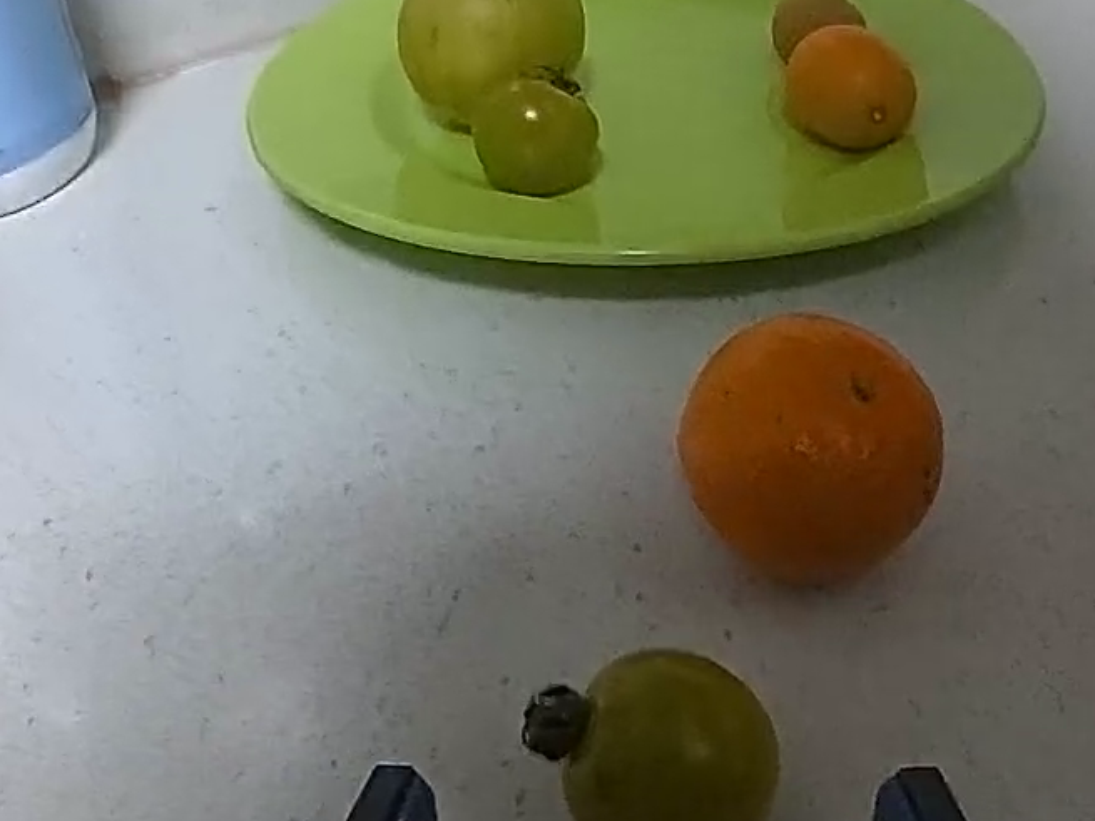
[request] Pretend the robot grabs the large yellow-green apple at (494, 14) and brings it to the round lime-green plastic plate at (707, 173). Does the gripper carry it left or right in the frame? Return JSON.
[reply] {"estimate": "right"}
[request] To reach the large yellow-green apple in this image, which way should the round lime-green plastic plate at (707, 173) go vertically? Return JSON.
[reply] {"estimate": "up"}
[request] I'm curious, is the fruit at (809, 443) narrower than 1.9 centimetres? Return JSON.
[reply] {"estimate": false}
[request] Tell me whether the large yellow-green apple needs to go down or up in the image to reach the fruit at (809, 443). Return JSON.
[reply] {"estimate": "down"}
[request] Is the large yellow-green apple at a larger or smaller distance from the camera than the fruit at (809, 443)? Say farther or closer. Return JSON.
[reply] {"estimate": "farther"}
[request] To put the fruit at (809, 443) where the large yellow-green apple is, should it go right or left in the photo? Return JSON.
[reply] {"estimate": "left"}
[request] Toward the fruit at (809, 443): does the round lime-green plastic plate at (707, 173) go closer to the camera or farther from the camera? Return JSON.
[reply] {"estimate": "closer"}
